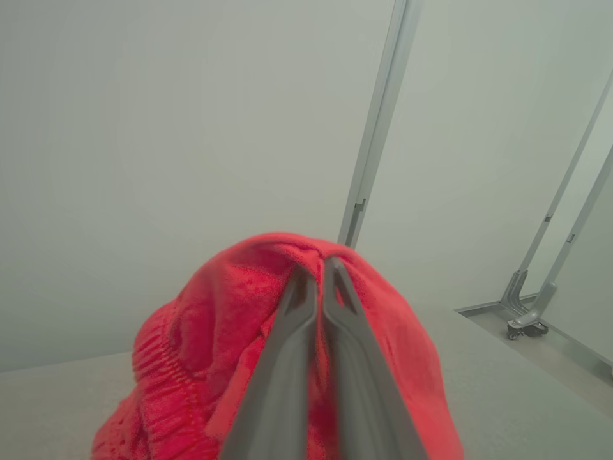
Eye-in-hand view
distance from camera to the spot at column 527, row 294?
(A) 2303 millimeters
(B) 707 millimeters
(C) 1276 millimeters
C
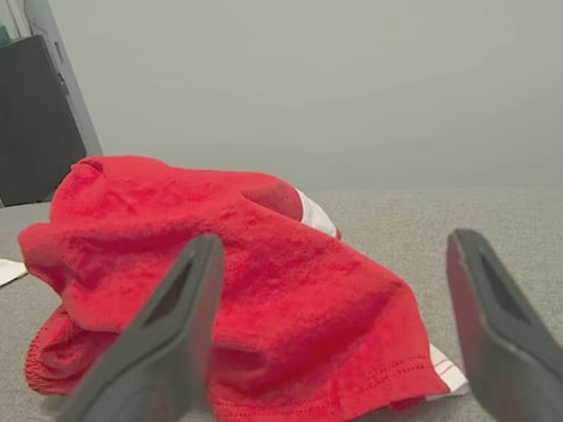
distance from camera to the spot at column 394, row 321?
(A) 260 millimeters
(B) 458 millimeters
A
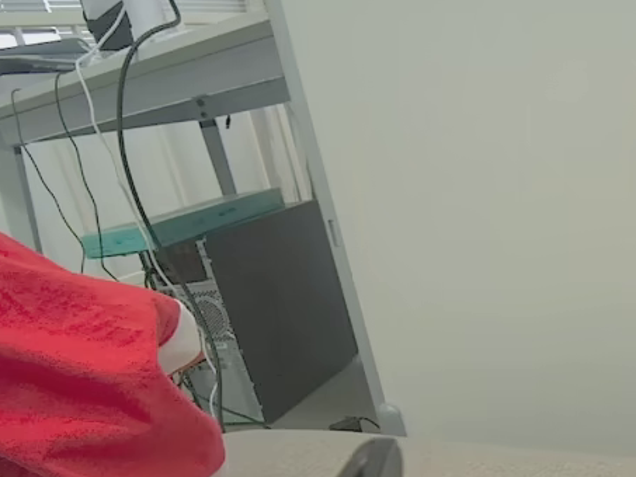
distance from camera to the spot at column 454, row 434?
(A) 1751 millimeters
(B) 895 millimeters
B
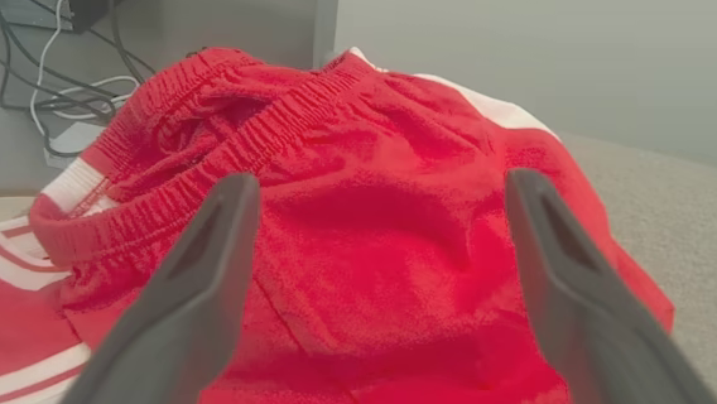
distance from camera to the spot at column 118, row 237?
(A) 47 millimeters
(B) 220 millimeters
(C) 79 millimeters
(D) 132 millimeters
B
